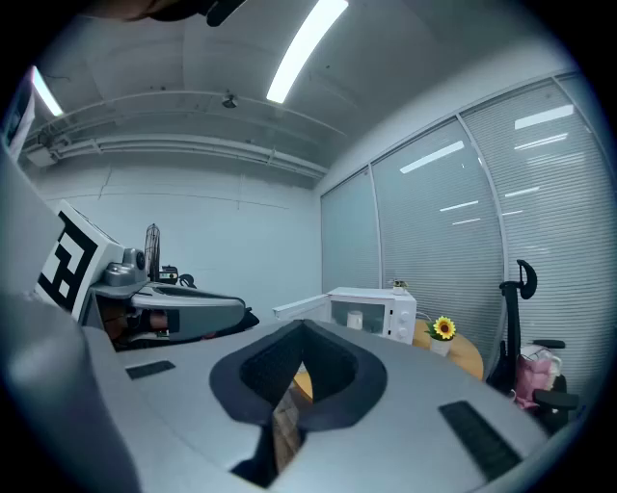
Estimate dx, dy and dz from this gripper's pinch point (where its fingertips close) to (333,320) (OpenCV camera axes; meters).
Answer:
(0.171, 0.407, 0.751)

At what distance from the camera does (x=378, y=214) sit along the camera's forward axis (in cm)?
150.9

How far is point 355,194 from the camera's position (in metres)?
1.835

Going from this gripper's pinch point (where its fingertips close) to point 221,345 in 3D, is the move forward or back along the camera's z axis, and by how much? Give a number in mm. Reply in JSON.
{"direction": "back", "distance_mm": 43}

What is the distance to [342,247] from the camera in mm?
1992

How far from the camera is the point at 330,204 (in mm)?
2305

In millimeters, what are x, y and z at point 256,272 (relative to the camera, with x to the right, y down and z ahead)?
(-740, 376, 2068)

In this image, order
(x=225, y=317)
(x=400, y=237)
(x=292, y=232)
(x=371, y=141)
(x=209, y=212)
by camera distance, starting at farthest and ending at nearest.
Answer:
(x=292, y=232) > (x=209, y=212) > (x=371, y=141) > (x=400, y=237) > (x=225, y=317)

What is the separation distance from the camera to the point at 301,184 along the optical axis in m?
2.695

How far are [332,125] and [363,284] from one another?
2.560 m

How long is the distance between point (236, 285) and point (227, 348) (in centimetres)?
213.1

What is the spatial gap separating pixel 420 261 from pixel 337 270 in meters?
1.131

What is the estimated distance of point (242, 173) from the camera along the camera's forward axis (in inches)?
84.10

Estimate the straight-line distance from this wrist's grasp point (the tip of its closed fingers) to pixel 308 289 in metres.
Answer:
2.396

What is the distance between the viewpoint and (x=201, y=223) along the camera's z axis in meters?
1.767

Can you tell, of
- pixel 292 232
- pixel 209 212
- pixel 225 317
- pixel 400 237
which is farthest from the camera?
pixel 292 232

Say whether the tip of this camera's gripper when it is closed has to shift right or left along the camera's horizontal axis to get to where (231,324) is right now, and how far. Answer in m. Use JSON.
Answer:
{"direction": "left", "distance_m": 0.068}

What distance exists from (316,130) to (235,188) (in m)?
1.770

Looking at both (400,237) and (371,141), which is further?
(371,141)

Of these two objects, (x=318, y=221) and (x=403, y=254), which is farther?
(x=318, y=221)

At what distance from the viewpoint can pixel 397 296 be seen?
628mm

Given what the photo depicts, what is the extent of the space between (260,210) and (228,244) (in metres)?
0.727

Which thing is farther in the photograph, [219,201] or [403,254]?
[219,201]

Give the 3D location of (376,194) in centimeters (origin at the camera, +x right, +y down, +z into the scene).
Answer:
(80.0, -60.8, 153.3)

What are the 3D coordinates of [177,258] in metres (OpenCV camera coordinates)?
(-1.708, 0.145, 1.552)

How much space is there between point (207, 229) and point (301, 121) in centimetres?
230.1

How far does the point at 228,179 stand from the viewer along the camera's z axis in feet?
6.622
